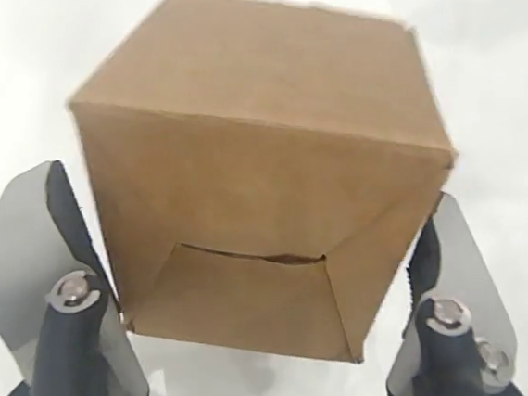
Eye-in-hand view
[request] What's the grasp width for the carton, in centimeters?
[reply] 7.1 cm
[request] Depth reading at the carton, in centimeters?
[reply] 8.5 cm
